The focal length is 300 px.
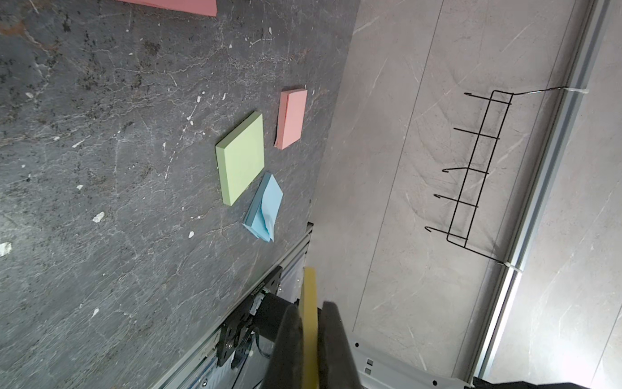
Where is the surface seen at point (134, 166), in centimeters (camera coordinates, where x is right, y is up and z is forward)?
(-12.6, 2.0, 21.4)

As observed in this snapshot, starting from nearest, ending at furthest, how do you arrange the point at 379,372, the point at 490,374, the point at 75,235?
the point at 75,235 → the point at 379,372 → the point at 490,374

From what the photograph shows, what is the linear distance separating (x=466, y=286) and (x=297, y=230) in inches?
16.64

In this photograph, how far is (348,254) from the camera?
0.835 m

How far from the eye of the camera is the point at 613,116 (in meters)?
0.589

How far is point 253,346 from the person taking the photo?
62.1cm

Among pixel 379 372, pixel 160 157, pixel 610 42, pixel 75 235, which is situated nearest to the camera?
pixel 75 235

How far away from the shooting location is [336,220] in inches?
32.65

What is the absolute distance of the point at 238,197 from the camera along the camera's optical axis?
0.357 meters

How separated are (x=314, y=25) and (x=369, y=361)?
0.464 m

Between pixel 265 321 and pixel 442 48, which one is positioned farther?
pixel 442 48

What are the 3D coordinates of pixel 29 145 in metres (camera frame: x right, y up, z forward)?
(-0.142, 0.024, 0.149)

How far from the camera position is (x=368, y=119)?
2.464ft

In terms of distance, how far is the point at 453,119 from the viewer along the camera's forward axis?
689 millimetres

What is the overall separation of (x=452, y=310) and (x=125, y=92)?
0.812 m

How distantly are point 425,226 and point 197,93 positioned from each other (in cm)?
64.8

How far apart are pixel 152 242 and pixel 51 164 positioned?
0.110 m

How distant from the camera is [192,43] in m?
0.224

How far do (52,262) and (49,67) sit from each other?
0.106 m

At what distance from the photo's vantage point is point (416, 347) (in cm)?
82.3

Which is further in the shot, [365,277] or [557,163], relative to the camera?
[365,277]

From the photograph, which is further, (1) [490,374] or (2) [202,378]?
(1) [490,374]

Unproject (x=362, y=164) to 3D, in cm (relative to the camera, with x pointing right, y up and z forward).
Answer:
(13.2, 7.7, 77.8)
